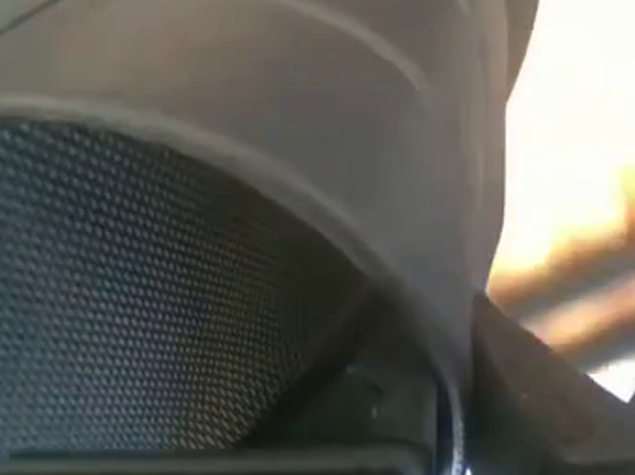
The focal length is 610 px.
### What's the distance to the point at column 504, row 374 from the camera position? I need it in centimeters. Answer in JSON.
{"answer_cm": 7}

### For this image, is the point at column 600, row 10 less than 61 cm away from the camera? Answer in JSON.
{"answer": true}

### What's the z-distance of the point at column 572, row 15 from the camera? I need it in centimeters. Answer in JSON.
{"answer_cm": 27}

### How much distance separates the camera from the point at column 516, row 163? I need it in centimeters. Answer in JSON.
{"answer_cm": 31}

### In this picture, how far from the camera is the point at column 594, row 152? I need it in centimeters. Answer in JSON.
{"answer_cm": 30}

### Judging from the image, how far is the point at column 504, row 374 from the point at column 572, row 15? I need it in centimeters. Answer in JSON.
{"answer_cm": 25}

### Give me the range from the camera to the point at column 525, row 165. I need it in centimeters. Answer in JSON.
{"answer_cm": 31}

